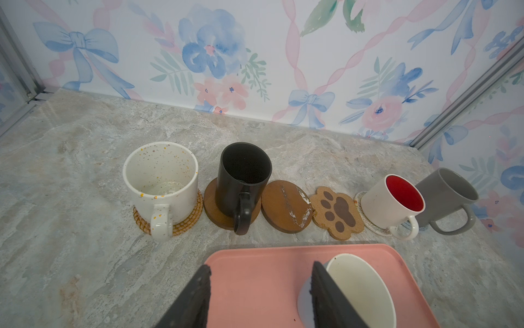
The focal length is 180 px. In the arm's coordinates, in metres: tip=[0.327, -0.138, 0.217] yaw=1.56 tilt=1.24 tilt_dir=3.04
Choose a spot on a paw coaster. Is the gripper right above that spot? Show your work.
Paw coaster: at (337, 212)
Going straight down, the gripper lands at: (218, 321)
Gap right in the image ~ 0.228 m
Gap up in the image ~ 0.178 m
Image right, in the arm's axes = (cos(yaw), sin(yaw)) = (cos(1.56), sin(1.56)) = (0.011, 1.000)
Image up, in the arm's axes = (-sin(yaw), cos(yaw)) = (-1.000, 0.011)
Move = gap right * image right + gap up * image up = 0.228 * (0.011, 1.000) + 0.178 * (-1.000, 0.011) = (-0.175, 0.230) m
New position = tip + move = (0.327, -0.138) + (-0.175, 0.230) = (0.152, 0.092) m
Distance to move = sqrt((-0.175)**2 + 0.230**2) = 0.289 m
Lined up (within 0.02 m)? 0.289 >= 0.02, so no
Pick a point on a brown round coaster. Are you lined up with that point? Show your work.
Brown round coaster: at (284, 207)
Going straight down, the gripper lands at: (218, 321)
Gap right in the image ~ 0.102 m
Gap up in the image ~ 0.168 m
Image right, in the arm's axes = (cos(yaw), sin(yaw)) = (cos(1.56), sin(1.56)) = (0.011, 1.000)
Image up, in the arm's axes = (-sin(yaw), cos(yaw)) = (-1.000, 0.011)
Move = gap right * image right + gap up * image up = 0.102 * (0.011, 1.000) + 0.168 * (-1.000, 0.011) = (-0.167, 0.104) m
New position = tip + move = (0.327, -0.138) + (-0.167, 0.104) = (0.160, -0.034) m
Distance to move = sqrt((-0.167)**2 + 0.104**2) = 0.197 m
Lined up (within 0.02 m)? 0.197 >= 0.02, so no
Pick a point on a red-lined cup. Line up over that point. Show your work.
Red-lined cup: at (390, 204)
Going straight down, the gripper lands at: (218, 321)
Gap right in the image ~ 0.302 m
Gap up in the image ~ 0.170 m
Image right, in the arm's axes = (cos(yaw), sin(yaw)) = (cos(1.56), sin(1.56)) = (0.011, 1.000)
Image up, in the arm's axes = (-sin(yaw), cos(yaw)) = (-1.000, 0.011)
Move = gap right * image right + gap up * image up = 0.302 * (0.011, 1.000) + 0.170 * (-1.000, 0.011) = (-0.167, 0.304) m
New position = tip + move = (0.327, -0.138) + (-0.167, 0.304) = (0.160, 0.166) m
Distance to move = sqrt((-0.167)**2 + 0.304**2) = 0.347 m
Already lined up (within 0.02 m)? 0.347 >= 0.02, so no
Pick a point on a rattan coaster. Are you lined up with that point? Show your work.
Rattan coaster: at (184, 224)
Going straight down, the gripper lands at: (218, 321)
Gap right in the image ~ -0.072 m
Gap up in the image ~ 0.113 m
Image right, in the arm's axes = (cos(yaw), sin(yaw)) = (cos(1.56), sin(1.56)) = (0.011, 1.000)
Image up, in the arm's axes = (-sin(yaw), cos(yaw)) = (-1.000, 0.011)
Move = gap right * image right + gap up * image up = -0.072 * (0.011, 1.000) + 0.113 * (-1.000, 0.011) = (-0.114, -0.071) m
New position = tip + move = (0.327, -0.138) + (-0.114, -0.071) = (0.213, -0.209) m
Distance to move = sqrt((-0.114)**2 + (-0.071)**2) = 0.134 m
Lined up (within 0.02 m)? 0.134 >= 0.02, so no
